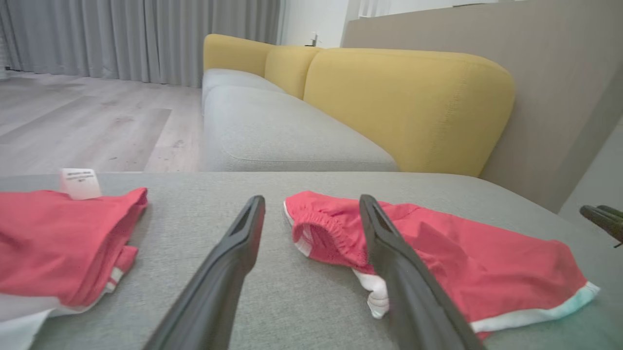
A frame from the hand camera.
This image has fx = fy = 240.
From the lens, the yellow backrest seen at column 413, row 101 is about 76.7 centimetres away.
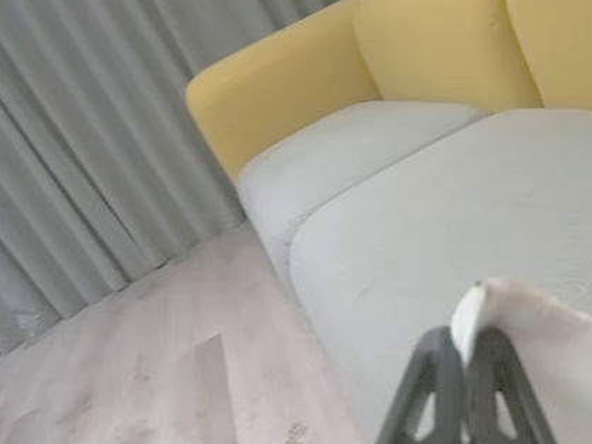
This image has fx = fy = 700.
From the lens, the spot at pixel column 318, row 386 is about 150.0 centimetres away.
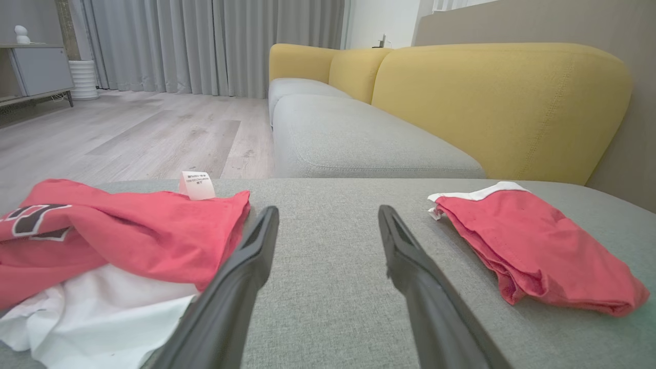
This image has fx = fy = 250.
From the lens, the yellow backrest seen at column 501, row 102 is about 71.3 centimetres away.
